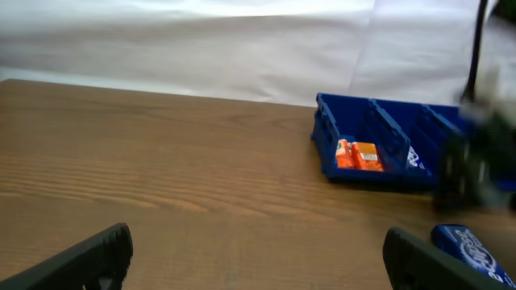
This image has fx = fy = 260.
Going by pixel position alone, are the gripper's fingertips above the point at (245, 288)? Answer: yes
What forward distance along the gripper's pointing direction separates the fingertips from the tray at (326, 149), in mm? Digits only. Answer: 280
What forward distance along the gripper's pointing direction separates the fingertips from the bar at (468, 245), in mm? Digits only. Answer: 143
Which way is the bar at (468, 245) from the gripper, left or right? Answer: right
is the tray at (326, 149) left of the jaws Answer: no
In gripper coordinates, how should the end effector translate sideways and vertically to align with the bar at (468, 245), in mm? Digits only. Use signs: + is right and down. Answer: 221, 144
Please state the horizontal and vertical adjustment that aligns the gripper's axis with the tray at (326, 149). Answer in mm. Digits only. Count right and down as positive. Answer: 92, 104
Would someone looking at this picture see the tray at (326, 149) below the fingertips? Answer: no
